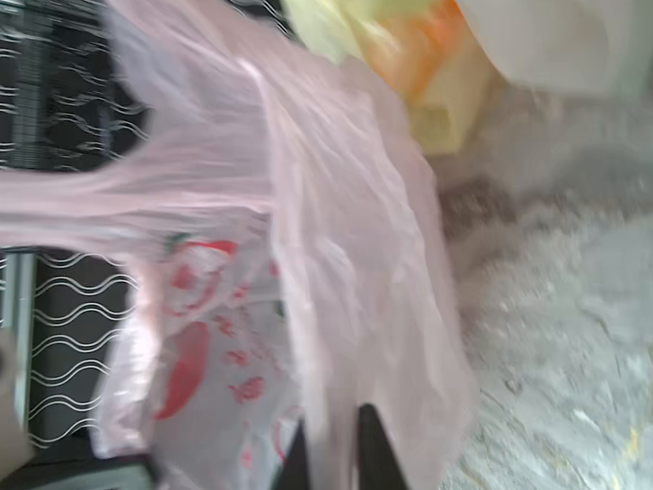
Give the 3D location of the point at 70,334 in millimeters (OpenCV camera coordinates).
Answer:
(-393, 126, 596)

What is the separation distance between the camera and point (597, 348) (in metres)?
0.23

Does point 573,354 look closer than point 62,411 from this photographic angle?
Yes

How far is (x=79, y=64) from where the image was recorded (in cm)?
61.7

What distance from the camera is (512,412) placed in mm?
285

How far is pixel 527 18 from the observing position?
7.00 inches

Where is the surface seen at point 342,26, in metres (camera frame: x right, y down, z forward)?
(0.012, -0.145, 0.252)

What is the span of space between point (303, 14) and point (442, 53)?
10.8cm

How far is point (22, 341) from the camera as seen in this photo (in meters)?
0.55

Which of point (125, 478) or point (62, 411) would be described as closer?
point (125, 478)

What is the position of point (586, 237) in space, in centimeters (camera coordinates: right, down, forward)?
(17.1, -0.5, 23.5)

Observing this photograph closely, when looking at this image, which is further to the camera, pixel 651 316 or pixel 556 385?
pixel 556 385

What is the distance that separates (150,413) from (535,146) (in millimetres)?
288

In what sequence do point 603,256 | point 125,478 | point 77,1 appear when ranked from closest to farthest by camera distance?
point 125,478 < point 603,256 < point 77,1

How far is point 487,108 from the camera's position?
0.30m

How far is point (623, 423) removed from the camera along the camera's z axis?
22.2cm

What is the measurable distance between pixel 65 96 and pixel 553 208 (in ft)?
2.35

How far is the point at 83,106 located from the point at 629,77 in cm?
72.6

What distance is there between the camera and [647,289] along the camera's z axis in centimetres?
20.8

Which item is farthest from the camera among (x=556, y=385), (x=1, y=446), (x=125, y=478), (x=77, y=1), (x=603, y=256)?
(x=77, y=1)

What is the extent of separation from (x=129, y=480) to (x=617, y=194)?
0.30 meters

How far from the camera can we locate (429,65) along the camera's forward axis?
28.0 cm

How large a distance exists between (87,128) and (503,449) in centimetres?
71.0
